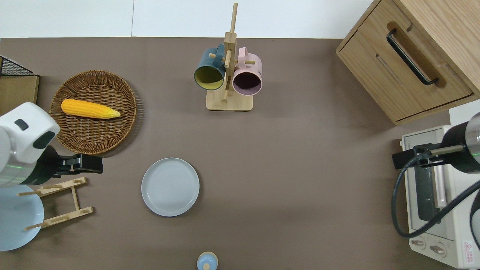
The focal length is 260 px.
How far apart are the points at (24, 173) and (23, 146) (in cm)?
4.4
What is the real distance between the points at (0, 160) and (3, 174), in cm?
2.5
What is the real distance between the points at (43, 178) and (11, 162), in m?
0.082
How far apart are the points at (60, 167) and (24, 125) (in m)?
0.106
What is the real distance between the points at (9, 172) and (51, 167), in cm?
7.5
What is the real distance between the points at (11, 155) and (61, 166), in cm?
10.7
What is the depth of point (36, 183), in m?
0.426
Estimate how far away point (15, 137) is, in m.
0.361
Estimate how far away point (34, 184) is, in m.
0.423
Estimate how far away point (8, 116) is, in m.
0.373
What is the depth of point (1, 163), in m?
0.336
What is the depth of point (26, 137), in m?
0.364
